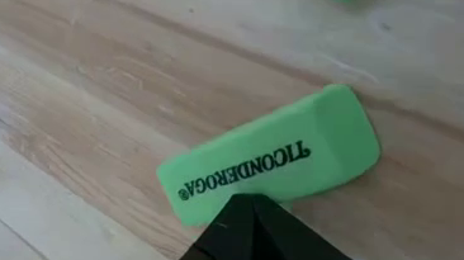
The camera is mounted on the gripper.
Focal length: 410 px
The span of the green eraser from edge to edge is 2.1 cm.
Based on the photo, the length of the green eraser is estimated at 5.9 cm.
In camera coordinates, the green eraser has a depth of 10.2 cm.
